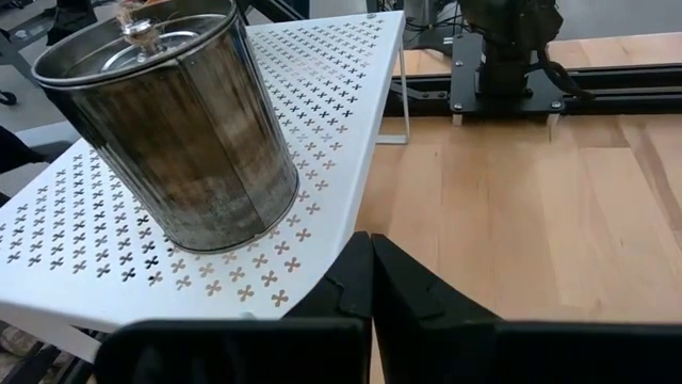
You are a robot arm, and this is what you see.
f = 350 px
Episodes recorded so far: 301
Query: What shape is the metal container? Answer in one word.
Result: Cylindrical
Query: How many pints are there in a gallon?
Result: There are 8 pints in a gallon.
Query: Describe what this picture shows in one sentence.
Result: A shiny metal container stands on a white rack with a pattern of cut-out holes, above a wooden tabletop, with black gripper fingers in the foreground and black equipment behind.
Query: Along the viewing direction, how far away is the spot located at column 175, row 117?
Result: about 0.120 m
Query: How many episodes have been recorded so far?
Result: 301 episodes
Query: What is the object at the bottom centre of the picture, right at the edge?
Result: It is a black gripper, with its fingers pointing into the scene.
